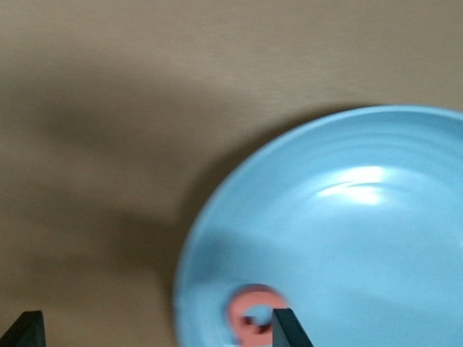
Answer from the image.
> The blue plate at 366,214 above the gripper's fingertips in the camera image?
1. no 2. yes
2. yes
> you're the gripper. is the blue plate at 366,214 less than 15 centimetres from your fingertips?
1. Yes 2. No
1. Yes
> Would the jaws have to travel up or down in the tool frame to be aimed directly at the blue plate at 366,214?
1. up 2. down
1. up
